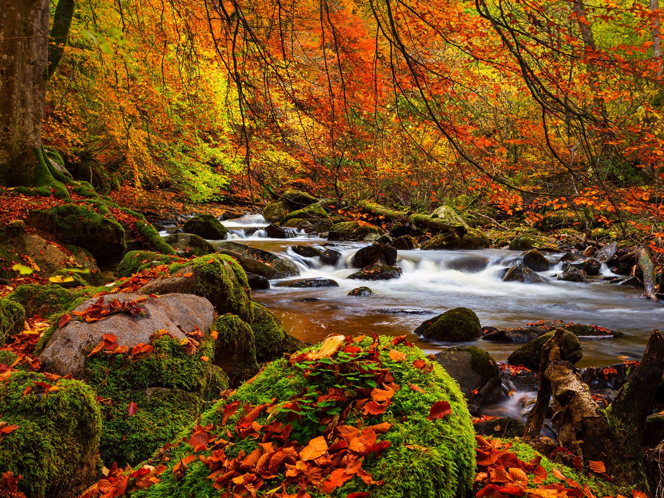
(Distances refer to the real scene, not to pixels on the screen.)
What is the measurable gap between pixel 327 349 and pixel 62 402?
161 cm

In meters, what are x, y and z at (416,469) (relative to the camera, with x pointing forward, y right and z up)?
(1.34, 0.27, -0.70)

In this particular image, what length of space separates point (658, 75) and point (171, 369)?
9.60m

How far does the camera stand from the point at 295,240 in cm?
1729

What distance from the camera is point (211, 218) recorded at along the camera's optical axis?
634 inches

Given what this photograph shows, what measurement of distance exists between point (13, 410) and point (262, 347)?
286 centimetres

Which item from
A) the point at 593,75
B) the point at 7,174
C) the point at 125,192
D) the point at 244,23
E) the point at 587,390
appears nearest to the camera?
the point at 244,23

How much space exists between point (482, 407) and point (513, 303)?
6.51m

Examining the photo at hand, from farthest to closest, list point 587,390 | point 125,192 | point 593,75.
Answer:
point 125,192 > point 593,75 > point 587,390

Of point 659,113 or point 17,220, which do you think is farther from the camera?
point 659,113

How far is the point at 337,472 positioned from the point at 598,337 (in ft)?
27.9

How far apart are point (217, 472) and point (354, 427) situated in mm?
513

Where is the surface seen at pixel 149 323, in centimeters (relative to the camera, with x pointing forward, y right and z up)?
(331, -145, -60)

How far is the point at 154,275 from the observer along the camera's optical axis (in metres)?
4.55

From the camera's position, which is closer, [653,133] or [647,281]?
[653,133]

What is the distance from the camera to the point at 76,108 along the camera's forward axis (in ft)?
38.5

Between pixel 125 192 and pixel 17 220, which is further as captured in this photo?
pixel 125 192

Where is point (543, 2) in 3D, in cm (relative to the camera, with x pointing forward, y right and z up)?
(487, 241, 282)

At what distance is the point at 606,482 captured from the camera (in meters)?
2.43

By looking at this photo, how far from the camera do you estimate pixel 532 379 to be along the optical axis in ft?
19.7

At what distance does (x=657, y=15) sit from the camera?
185 inches

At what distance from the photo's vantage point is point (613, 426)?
2843mm

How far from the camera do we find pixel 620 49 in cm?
453
